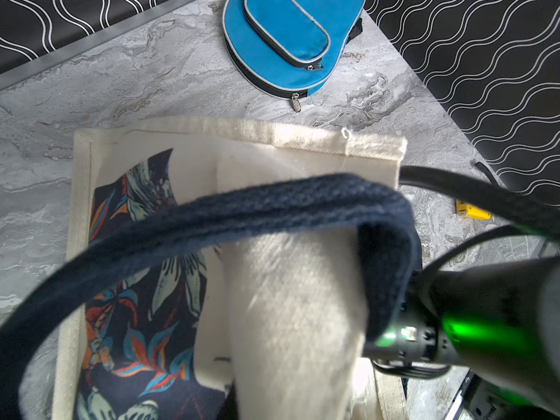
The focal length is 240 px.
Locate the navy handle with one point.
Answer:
(269, 210)

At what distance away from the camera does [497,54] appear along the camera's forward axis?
0.405 m

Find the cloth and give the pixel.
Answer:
(298, 309)

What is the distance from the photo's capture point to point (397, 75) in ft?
1.498

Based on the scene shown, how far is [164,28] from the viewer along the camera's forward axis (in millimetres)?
350

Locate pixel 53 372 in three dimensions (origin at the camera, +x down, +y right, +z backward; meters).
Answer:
(0.163, -0.243, -0.249)

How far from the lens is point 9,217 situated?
0.260 m

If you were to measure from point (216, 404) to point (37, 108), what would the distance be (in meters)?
0.383

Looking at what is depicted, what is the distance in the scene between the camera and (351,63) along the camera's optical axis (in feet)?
1.421

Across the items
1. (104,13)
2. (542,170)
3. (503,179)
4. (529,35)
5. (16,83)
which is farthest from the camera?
(503,179)

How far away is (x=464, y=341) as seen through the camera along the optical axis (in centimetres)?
13.1

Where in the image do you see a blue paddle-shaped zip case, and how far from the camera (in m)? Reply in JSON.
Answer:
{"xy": [283, 47], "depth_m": 0.349}

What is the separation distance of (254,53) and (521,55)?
435 mm

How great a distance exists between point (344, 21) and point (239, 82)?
21.0 cm

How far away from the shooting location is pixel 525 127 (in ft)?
1.434

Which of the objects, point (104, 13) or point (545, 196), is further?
point (545, 196)

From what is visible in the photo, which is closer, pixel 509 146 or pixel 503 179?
pixel 509 146

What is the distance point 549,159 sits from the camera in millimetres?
440

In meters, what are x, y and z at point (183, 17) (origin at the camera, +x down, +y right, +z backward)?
(-0.292, -0.155, -0.363)

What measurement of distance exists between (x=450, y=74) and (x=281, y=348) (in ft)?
2.019
